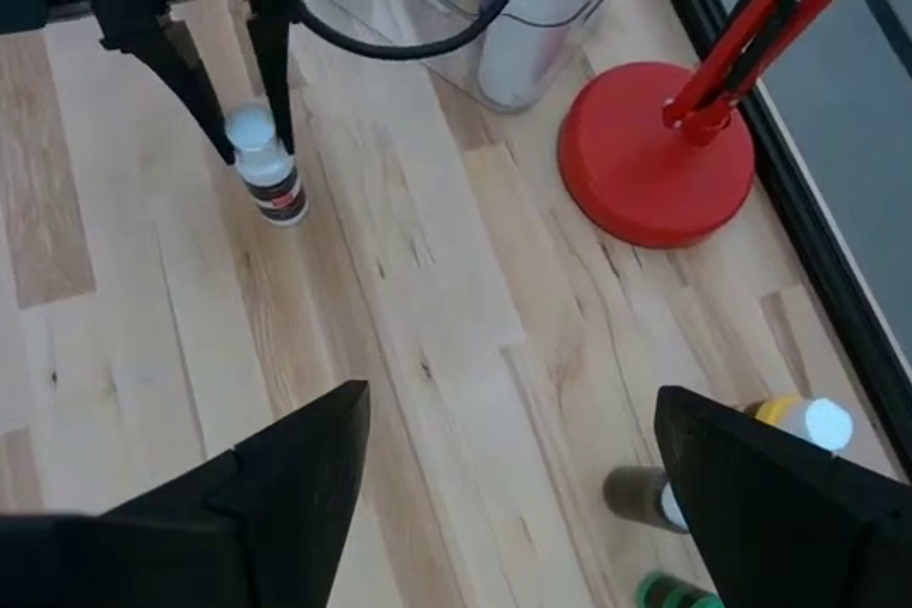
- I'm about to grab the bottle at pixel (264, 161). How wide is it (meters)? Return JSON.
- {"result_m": 0.030}
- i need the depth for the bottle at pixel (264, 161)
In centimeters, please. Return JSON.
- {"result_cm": 30.7}
